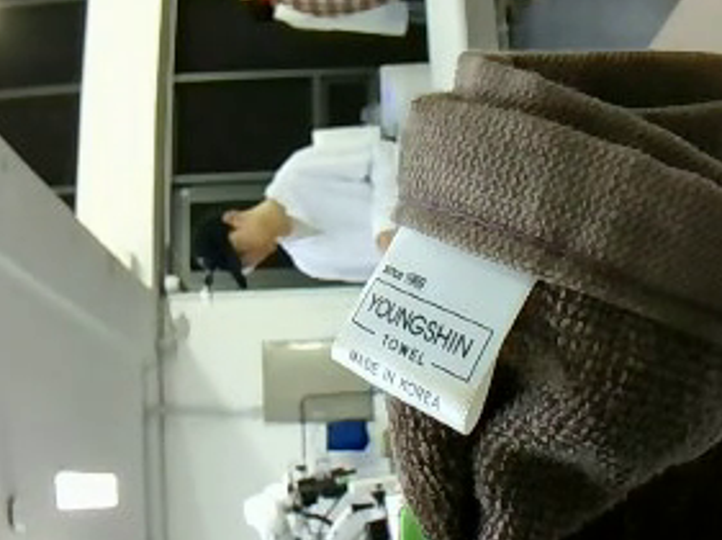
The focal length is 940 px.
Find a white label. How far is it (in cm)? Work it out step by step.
Position in the image: (432, 315)
Edge pixels: (399, 397), (459, 250)
Size in pixels = √((459 − 399)² + (397 − 250)²) = 159 px
True size ≈ 2.1 cm
Distance = focal length × true size / size in pixels = 940 × 2.1 / 159 = 12.4 cm
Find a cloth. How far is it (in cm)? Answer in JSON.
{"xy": [628, 448], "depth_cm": 11.0}
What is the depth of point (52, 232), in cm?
419.2
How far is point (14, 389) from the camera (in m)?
3.593
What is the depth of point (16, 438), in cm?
356.8
